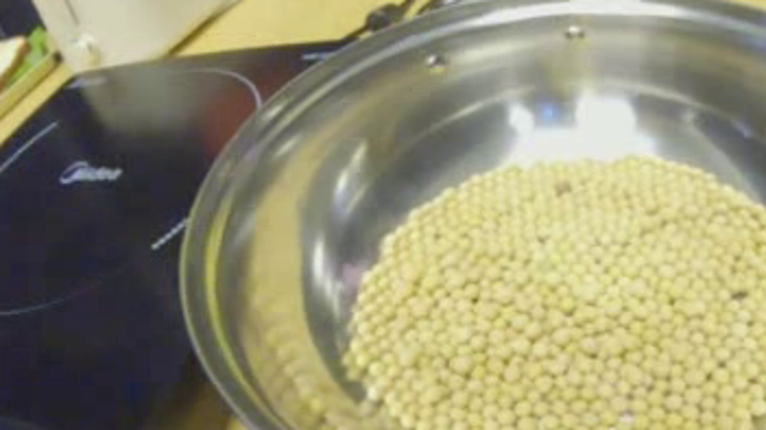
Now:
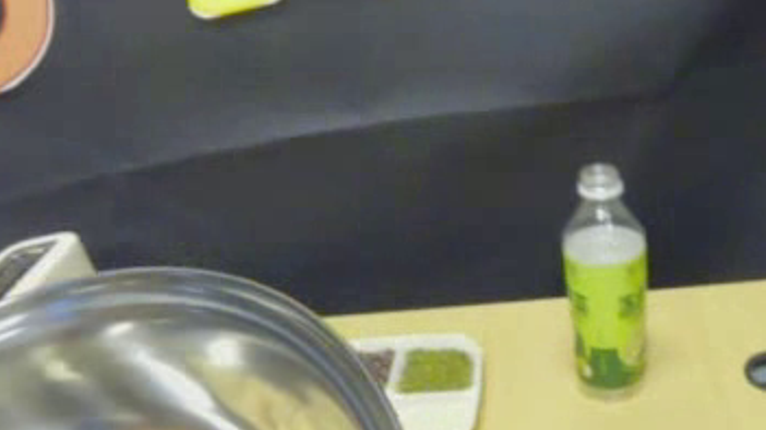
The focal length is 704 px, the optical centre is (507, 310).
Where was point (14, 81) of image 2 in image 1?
out of view
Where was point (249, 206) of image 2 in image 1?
out of view
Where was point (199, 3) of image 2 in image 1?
out of view
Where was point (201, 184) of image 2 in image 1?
out of view
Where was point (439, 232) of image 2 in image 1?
out of view
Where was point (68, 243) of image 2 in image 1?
out of view
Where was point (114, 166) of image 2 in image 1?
out of view
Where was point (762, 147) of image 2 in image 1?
out of view
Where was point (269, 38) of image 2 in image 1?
out of view
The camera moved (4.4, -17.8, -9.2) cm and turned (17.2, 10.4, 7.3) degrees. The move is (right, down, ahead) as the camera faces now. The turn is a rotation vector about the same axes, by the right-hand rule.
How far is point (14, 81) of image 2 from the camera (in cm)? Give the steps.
Same point in image 1: out of view, so can't triangulate
Depth: about 64.7 cm
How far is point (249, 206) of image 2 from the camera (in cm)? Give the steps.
Same point in image 1: out of view, so can't triangulate
Depth: about 78.2 cm
